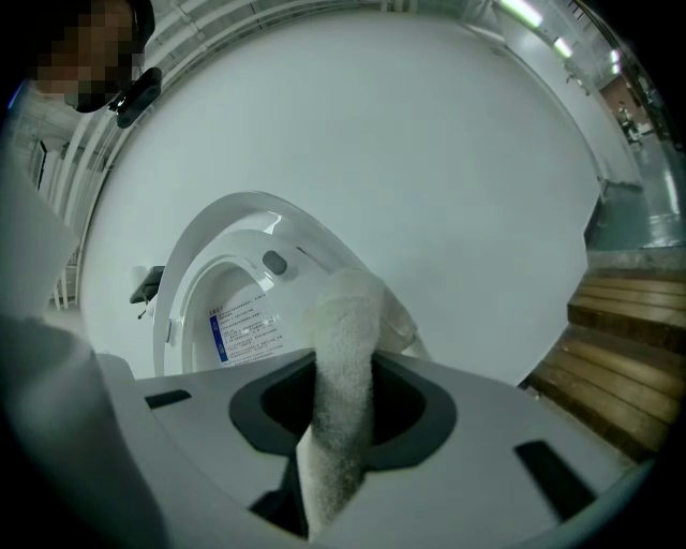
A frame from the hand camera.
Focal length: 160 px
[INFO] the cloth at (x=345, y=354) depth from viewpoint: 8.6cm
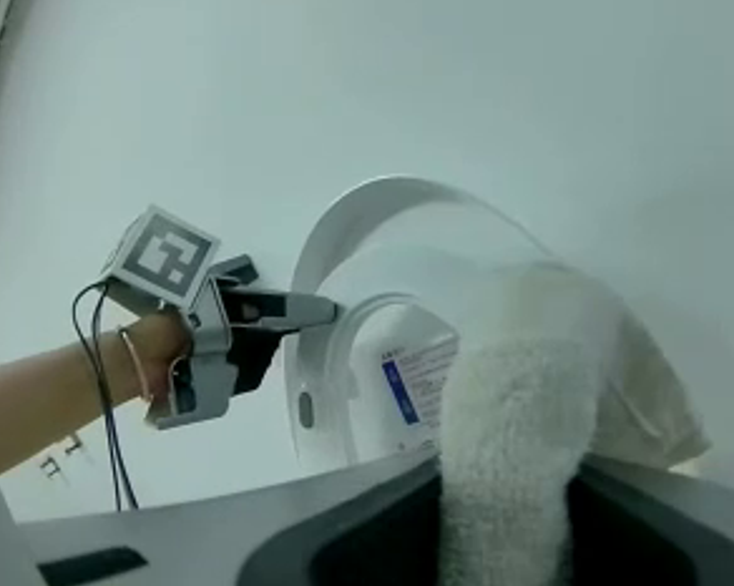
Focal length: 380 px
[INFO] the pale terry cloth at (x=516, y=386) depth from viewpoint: 8.7cm
